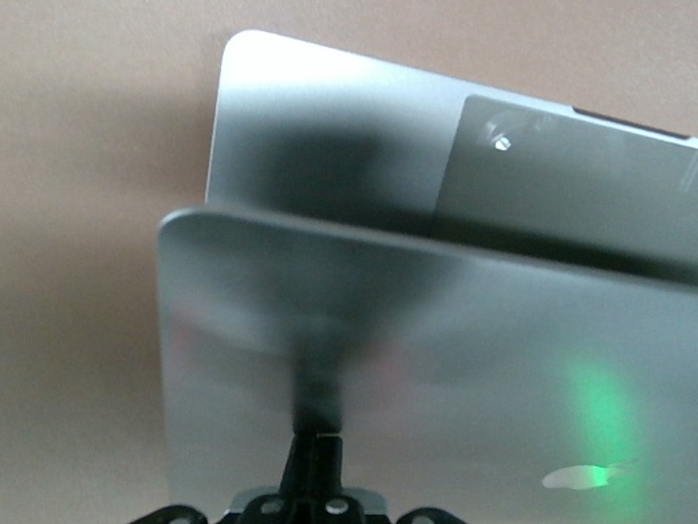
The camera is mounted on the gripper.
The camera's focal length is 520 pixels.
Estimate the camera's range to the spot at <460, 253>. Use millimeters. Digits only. 123
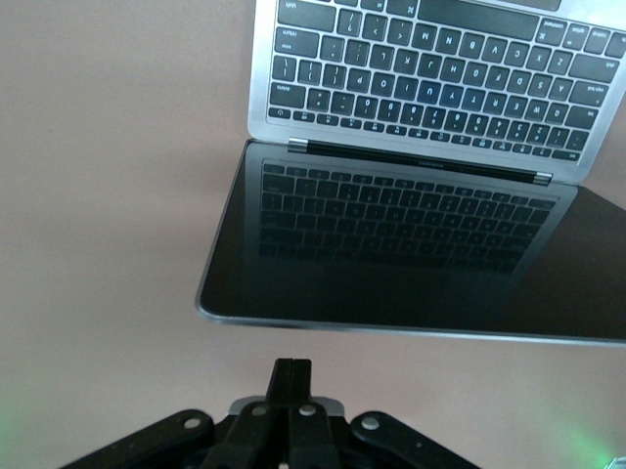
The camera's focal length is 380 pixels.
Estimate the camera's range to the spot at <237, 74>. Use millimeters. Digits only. 282
